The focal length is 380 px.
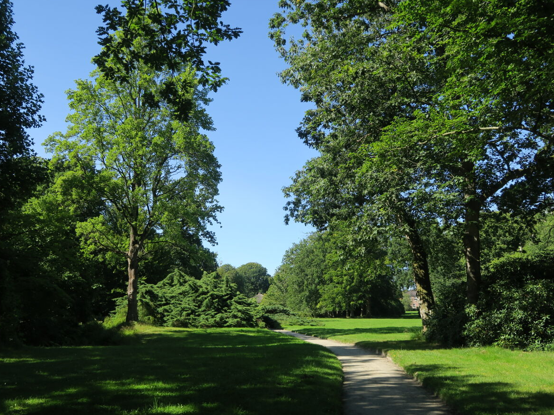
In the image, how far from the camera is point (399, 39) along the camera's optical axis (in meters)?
14.5

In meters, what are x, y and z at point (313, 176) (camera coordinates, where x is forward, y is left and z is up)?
(19.79, -1.89, 1.63)

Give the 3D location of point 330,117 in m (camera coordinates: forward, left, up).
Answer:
(16.70, -2.34, 3.93)

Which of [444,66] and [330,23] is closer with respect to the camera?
[444,66]

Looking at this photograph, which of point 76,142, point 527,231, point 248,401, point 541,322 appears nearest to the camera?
point 248,401

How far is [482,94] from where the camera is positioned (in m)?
9.85

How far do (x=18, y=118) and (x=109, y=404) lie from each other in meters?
14.5

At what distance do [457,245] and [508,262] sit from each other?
356cm

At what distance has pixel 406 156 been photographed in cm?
1397

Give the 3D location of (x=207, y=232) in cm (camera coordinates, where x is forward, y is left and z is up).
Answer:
(2762, 500, -180)

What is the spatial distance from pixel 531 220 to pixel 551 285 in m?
3.76

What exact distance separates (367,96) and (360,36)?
294cm

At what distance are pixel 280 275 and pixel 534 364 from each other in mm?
67369

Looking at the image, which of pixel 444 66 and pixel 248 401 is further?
pixel 444 66

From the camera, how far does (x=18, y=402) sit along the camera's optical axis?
6229 mm

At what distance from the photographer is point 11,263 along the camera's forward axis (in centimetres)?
1543

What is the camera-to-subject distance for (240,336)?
21121 millimetres

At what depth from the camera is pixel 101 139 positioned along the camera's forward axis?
23570 millimetres

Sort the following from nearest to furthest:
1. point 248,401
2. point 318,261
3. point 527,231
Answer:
point 248,401 → point 527,231 → point 318,261

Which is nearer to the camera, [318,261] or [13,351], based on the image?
[13,351]

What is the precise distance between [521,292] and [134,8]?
1439 centimetres

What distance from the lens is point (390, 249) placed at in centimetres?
3282

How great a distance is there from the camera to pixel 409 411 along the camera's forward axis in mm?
6609
